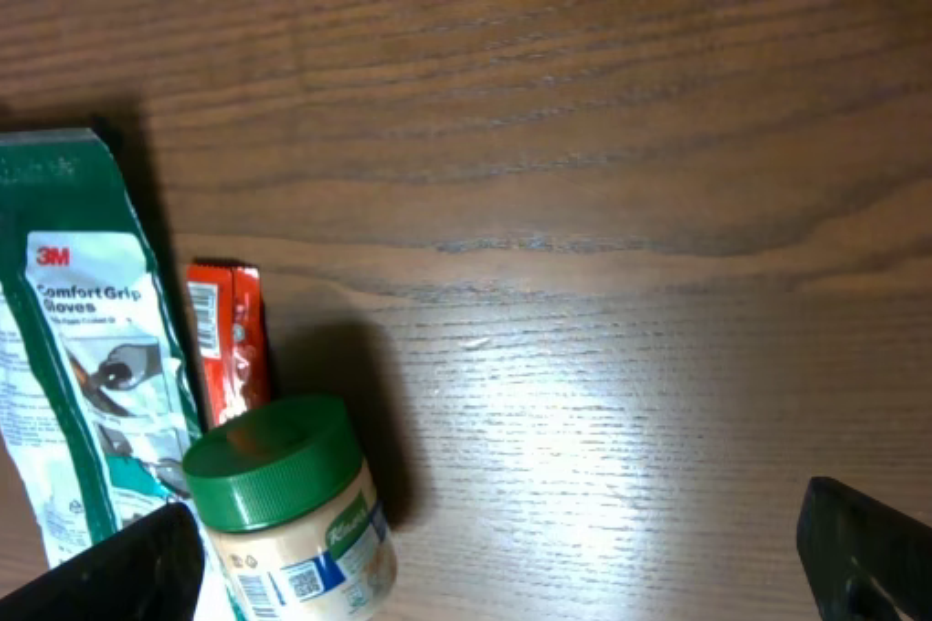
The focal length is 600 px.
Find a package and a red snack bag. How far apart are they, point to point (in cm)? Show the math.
Package: pixel (28, 218), depth ≈ 25.5 cm
Red snack bag: pixel (223, 284), depth ≈ 25.2 cm
Gap in the image plane ≈ 9.2 cm
Depth gap = 25.5 − 25.2 = 0.3 cm
Distance = √(gap in the image plane² + depth gap²) = √(9.2² + 0.3²) = 9.2 cm
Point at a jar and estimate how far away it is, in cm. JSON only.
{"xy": [276, 468], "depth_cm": 21.1}
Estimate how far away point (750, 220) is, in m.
0.192
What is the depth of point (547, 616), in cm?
27.8
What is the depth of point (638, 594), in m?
0.259
